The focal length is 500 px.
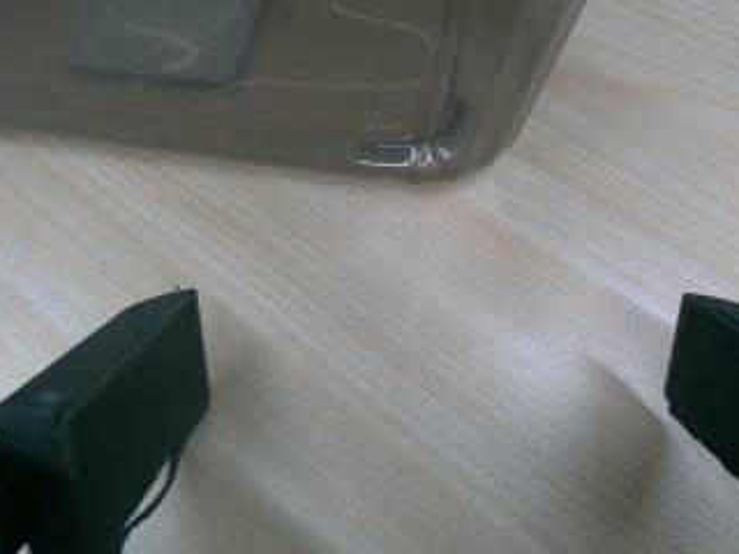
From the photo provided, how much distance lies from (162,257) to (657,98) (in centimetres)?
14.6

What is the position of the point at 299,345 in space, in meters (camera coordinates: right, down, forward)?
(-0.015, 0.015, 0.108)

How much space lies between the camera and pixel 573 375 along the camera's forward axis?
106 millimetres

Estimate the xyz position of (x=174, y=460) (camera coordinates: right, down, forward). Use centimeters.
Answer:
(-3.7, 3.5, 9.6)

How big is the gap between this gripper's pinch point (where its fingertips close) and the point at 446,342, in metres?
0.007

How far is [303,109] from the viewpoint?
140mm

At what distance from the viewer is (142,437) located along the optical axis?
70mm

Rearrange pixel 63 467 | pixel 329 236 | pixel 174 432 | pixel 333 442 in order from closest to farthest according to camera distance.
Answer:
pixel 63 467 < pixel 174 432 < pixel 333 442 < pixel 329 236

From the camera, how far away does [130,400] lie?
67 millimetres

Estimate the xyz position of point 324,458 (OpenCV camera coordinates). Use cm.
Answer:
(-0.9, 3.5, 9.7)

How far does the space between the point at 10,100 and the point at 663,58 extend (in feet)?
0.633

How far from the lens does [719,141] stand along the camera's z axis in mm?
138

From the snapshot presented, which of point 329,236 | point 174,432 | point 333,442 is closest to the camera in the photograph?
point 174,432

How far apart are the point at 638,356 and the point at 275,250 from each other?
0.281ft

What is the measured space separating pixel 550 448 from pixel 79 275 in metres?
0.108

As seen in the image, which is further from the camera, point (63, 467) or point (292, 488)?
point (292, 488)

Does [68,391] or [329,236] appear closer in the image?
[68,391]

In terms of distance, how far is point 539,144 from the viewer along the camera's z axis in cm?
13.7

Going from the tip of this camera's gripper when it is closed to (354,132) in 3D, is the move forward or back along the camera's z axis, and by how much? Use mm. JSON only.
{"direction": "forward", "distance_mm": 25}

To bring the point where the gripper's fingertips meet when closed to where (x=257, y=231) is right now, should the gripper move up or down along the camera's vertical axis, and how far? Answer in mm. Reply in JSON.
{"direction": "up", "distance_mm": 19}

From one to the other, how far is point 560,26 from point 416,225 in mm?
92

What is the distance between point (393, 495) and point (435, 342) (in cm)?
3.2

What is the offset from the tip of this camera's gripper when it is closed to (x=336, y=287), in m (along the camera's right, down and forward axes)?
(-0.021, -0.006, 0.003)

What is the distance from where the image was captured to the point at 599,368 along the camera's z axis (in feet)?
0.349

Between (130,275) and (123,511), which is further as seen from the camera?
(130,275)

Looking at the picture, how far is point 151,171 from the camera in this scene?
129 mm

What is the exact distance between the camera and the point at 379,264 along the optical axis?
0.118m
